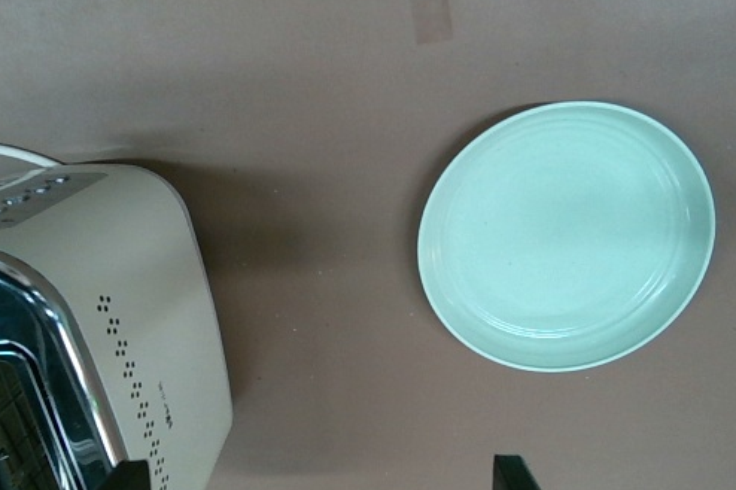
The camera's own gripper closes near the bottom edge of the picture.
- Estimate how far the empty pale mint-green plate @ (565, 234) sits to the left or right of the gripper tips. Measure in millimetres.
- Probably 153 millimetres right.
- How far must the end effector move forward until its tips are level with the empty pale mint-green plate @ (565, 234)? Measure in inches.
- Around 9.8 inches forward.
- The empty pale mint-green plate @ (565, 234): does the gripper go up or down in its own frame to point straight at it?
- Move the gripper up.
